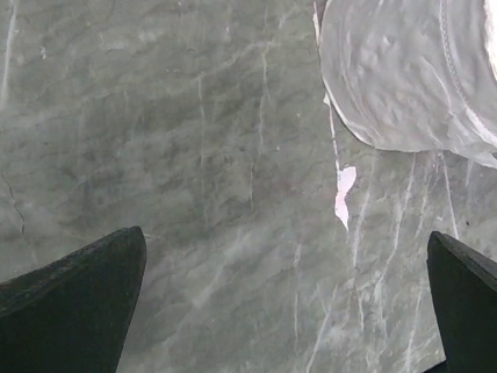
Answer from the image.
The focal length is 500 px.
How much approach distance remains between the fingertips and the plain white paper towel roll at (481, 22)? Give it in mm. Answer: Around 66 millimeters
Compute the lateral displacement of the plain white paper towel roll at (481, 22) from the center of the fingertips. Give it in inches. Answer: Right 2.5 inches
